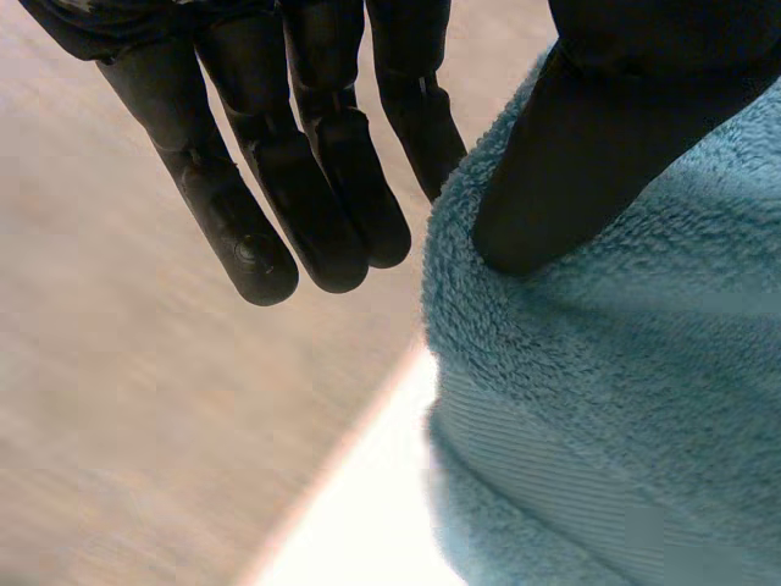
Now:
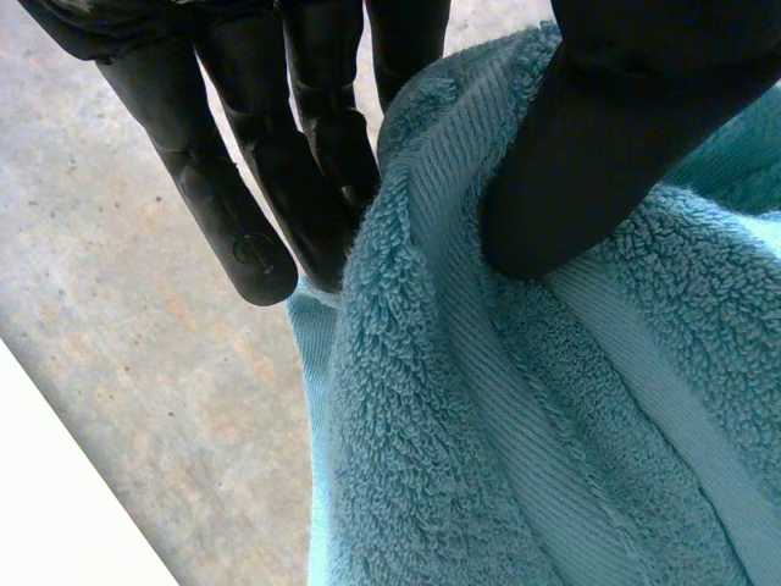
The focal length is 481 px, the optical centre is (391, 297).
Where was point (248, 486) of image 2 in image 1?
out of view
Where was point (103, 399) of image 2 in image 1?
out of view
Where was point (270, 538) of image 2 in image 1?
[46, 454]
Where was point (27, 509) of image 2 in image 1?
out of view
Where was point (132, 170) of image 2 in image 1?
out of view
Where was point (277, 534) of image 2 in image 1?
[55, 445]
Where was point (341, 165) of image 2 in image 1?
moved
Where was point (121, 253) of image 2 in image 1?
out of view
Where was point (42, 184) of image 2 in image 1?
out of view
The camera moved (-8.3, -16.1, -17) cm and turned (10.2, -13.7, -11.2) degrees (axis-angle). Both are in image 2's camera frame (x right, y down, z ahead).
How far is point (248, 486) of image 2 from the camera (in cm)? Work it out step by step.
Match in image 1: out of view, so can't triangulate
Depth ≈ 68.6 cm
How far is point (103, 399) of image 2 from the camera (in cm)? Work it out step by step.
Match in image 1: out of view, so can't triangulate
Depth ≈ 69.1 cm
